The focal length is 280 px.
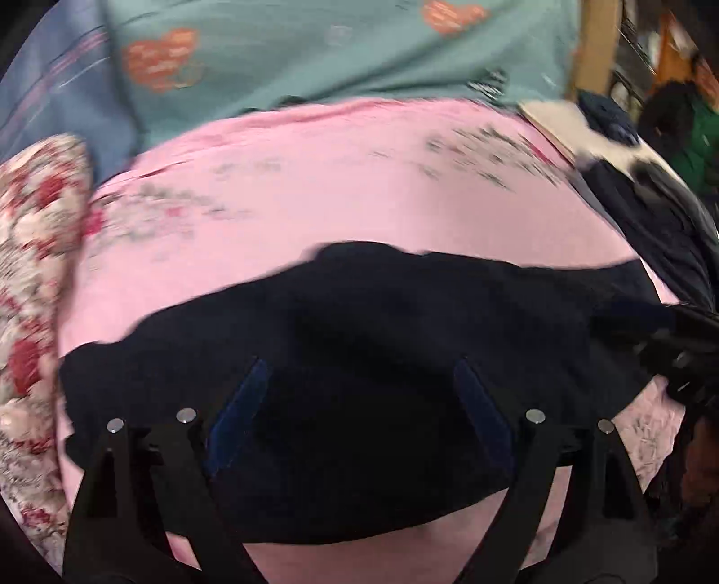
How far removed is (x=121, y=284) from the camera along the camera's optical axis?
0.247m

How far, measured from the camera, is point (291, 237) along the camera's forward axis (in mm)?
291

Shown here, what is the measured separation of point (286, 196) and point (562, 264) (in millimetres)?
360

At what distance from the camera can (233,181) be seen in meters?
0.345

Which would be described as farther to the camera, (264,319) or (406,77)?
(406,77)

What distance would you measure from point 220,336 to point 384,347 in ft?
0.407

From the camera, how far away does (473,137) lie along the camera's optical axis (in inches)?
17.67

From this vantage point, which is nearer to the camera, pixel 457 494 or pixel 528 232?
pixel 457 494

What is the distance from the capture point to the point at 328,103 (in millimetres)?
438

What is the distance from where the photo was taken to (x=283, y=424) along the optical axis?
164mm

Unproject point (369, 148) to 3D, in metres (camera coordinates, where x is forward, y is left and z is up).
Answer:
(0.395, -0.015, 0.215)

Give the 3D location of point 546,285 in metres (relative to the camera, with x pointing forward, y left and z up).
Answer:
(0.227, -0.184, 0.000)

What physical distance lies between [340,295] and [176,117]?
52.6 centimetres

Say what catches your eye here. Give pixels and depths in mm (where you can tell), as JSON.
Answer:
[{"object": "pink floral bedsheet", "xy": [341, 179], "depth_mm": 349}, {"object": "red-and-white floral pillow", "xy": [35, 269]}]

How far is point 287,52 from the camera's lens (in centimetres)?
36.6

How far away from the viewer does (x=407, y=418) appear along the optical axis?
167mm

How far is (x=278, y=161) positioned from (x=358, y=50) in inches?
11.71

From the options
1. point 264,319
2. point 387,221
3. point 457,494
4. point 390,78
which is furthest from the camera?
point 390,78
